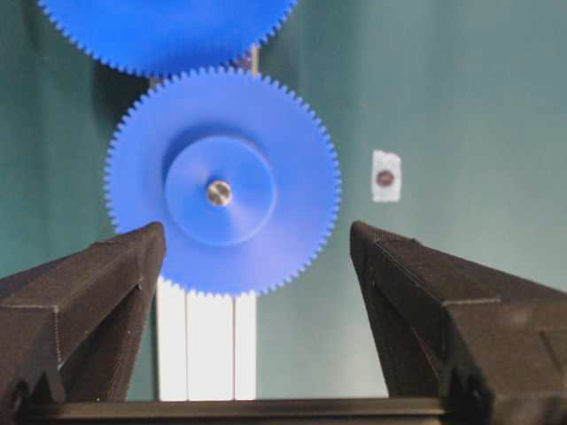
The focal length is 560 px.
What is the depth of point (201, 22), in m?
0.295
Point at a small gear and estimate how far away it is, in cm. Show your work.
Position in the image: (221, 157)
Endpoints: (142, 99), (309, 263)
Size in the image = sqrt((309 - 142)**2 + (263 - 99)**2) = 234 px
Physical size ~ 12.3 cm
Distance = focal length * physical size / size in the image = 560 * 12.3 / 234 = 29.4 cm
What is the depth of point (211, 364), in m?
0.379
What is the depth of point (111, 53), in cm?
30.0
